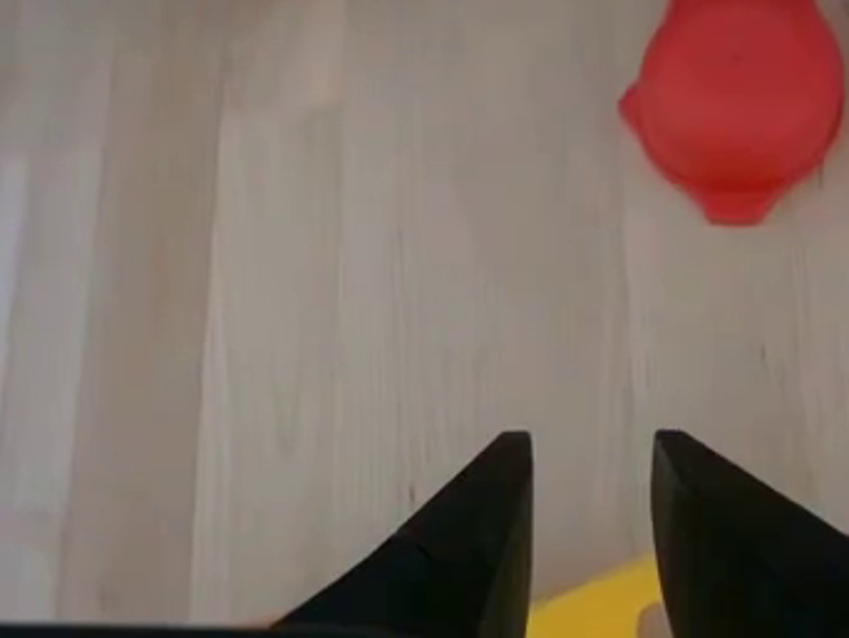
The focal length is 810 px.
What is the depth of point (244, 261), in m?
0.273
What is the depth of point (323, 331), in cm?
26.1
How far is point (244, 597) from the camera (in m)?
0.248
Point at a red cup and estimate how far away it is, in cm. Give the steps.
Position in the image: (731, 75)
Opposite edges: (649, 45), (837, 45)
Size in the image = 837 − 649 = 188 px
True size ≈ 5.1 cm
Depth = focal length × true size ÷ size in the image = 810 × 5.1 ÷ 188 = 22.0 cm
